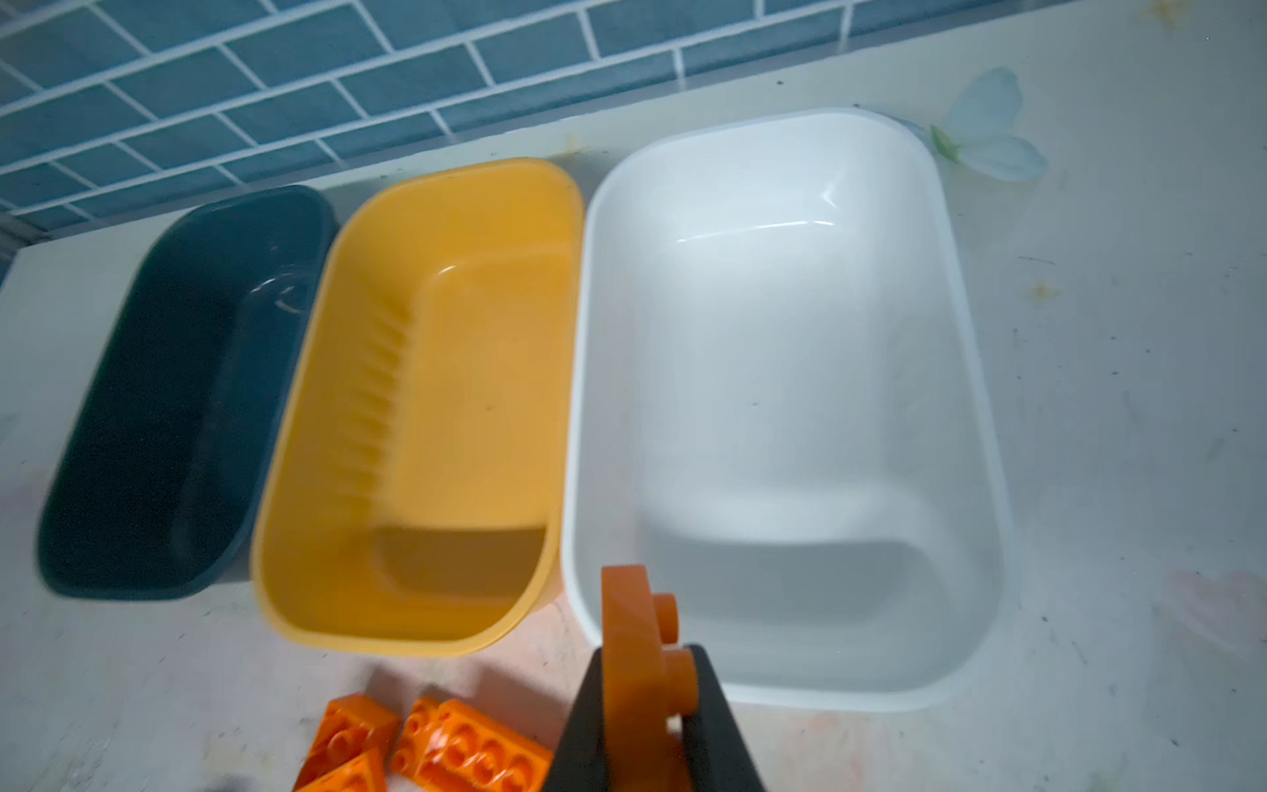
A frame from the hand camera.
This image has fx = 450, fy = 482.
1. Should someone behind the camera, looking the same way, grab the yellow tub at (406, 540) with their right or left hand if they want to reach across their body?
right
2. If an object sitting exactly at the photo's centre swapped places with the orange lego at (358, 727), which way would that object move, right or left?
left
